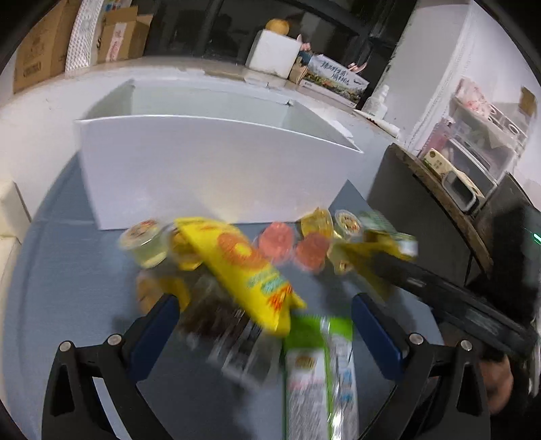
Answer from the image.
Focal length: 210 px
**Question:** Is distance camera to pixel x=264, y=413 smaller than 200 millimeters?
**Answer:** Yes

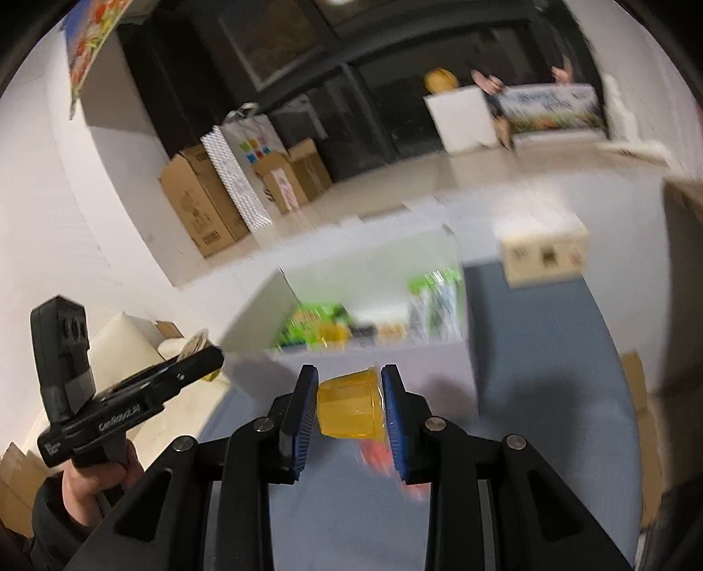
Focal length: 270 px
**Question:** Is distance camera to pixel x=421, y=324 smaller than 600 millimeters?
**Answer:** Yes

